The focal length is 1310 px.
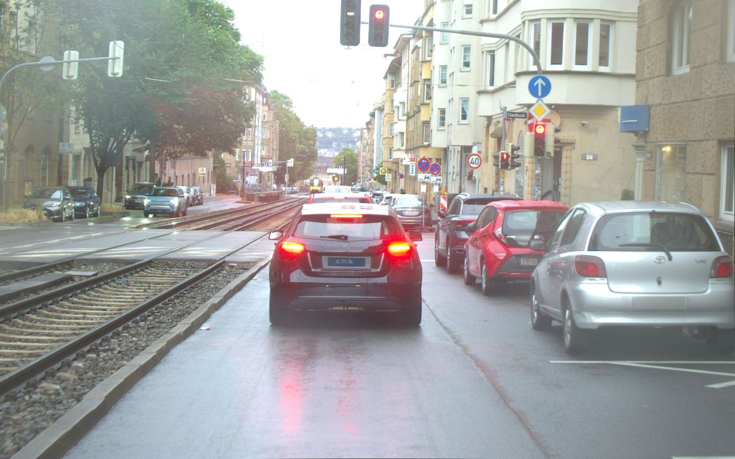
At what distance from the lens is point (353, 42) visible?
107 ft

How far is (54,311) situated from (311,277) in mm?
4051

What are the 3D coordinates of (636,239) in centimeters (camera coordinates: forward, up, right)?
(1264, -14, 261)

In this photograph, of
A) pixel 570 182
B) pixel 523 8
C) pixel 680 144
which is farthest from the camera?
pixel 523 8

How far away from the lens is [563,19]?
4490 cm

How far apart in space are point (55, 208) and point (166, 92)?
1252cm

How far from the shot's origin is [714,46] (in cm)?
2452

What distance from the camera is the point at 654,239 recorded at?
492 inches

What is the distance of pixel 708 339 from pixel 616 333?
1.01 meters

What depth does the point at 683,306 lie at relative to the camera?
12203 millimetres

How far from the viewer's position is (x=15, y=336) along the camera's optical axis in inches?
553

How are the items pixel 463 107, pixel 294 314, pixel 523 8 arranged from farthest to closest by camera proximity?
pixel 463 107 > pixel 523 8 > pixel 294 314

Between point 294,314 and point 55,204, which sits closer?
point 294,314

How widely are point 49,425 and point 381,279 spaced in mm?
6668

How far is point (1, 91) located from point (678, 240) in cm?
3993

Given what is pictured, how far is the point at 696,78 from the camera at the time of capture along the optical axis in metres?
25.8

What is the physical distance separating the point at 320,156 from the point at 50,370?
15.4ft

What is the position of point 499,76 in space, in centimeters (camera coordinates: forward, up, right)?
(5930, 668, 607)

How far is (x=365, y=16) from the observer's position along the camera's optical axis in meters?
32.5

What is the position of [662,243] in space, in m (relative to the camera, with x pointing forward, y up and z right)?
(12.65, -0.18, 2.87)

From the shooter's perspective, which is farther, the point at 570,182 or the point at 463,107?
the point at 463,107

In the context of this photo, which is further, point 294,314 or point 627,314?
point 294,314

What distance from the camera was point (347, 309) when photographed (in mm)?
14687
